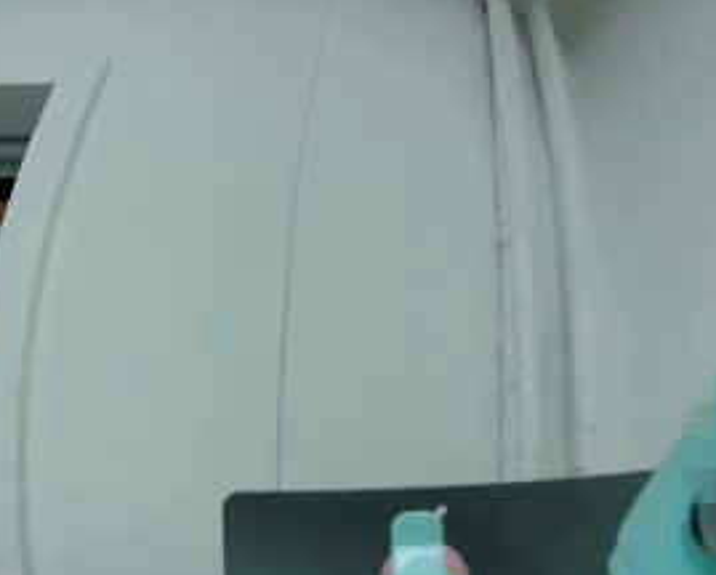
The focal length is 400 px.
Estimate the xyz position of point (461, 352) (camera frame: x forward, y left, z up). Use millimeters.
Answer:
(868, -231, -141)

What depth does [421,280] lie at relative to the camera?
89.7 centimetres

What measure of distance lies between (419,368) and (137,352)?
1.794ft

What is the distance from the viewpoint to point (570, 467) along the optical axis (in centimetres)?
81.5

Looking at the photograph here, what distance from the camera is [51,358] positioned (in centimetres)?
62.8

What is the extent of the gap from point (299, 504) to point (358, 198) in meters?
0.664

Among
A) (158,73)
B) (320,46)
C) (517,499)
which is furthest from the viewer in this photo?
(320,46)

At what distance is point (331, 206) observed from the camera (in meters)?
0.888

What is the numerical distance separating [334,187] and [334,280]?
8.58 inches

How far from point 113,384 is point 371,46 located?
104.1 centimetres

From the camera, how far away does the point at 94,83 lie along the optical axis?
80.8cm

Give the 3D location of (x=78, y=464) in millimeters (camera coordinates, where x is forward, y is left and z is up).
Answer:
(581, 490, -272)

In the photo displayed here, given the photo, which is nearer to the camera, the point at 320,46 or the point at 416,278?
the point at 416,278

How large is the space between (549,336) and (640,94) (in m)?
0.789

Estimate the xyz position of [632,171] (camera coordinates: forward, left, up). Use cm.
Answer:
(99.2, -74.3, 36.2)

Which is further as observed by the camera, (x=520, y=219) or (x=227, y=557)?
(x=520, y=219)

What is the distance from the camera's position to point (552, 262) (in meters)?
1.050

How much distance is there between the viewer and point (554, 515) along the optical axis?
50.2 cm

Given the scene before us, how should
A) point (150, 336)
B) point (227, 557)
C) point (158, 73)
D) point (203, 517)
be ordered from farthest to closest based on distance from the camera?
point (158, 73), point (150, 336), point (203, 517), point (227, 557)

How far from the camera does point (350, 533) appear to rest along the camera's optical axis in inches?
17.22

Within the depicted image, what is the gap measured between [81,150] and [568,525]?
3.745 ft

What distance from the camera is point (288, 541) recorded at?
41.9 centimetres

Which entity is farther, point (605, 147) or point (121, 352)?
point (605, 147)
